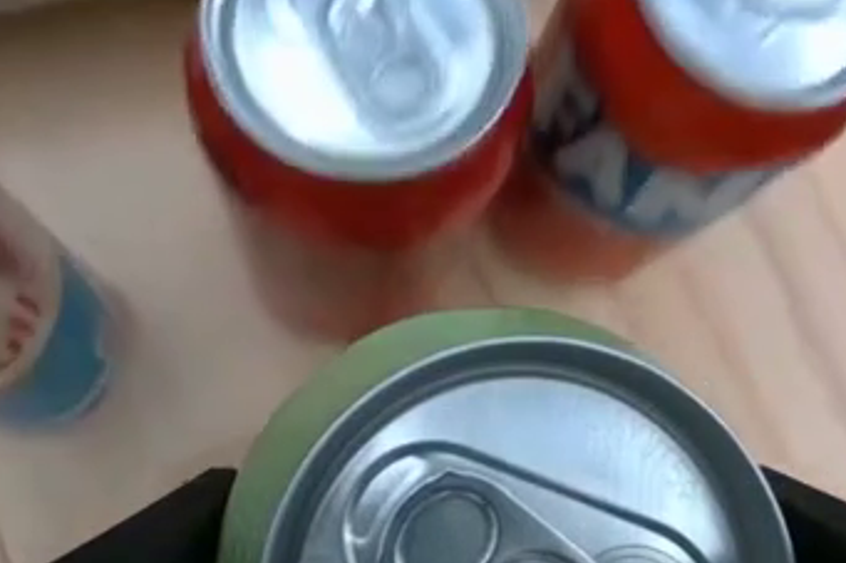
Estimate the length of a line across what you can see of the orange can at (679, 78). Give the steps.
Real size ≈ 5.8 cm
Endpoints: (552, 21), (825, 145)
Size in pixels = √((825 - 552)² + (145 - 21)²) = 300 px
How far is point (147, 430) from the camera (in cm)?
23.3
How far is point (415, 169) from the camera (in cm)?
12.8
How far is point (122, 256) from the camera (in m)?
0.241
